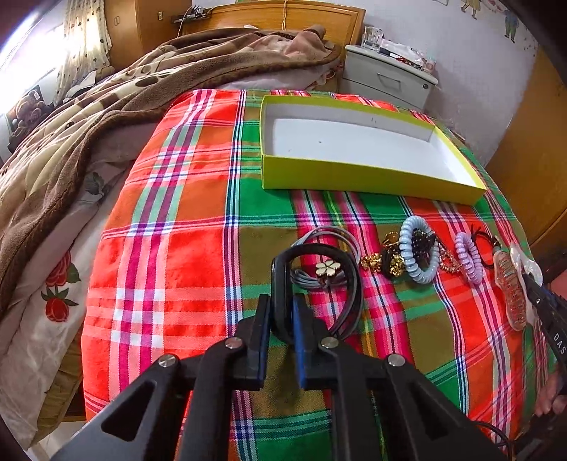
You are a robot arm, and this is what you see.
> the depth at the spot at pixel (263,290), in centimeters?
about 13.5 centimeters
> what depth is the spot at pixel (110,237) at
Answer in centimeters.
about 14.4 centimeters
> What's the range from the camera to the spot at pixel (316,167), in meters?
about 0.161 meters
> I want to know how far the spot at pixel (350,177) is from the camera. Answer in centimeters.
about 17.0 centimeters
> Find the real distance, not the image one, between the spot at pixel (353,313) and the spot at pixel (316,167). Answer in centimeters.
about 11.0 centimeters
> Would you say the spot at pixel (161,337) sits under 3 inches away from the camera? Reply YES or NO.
NO
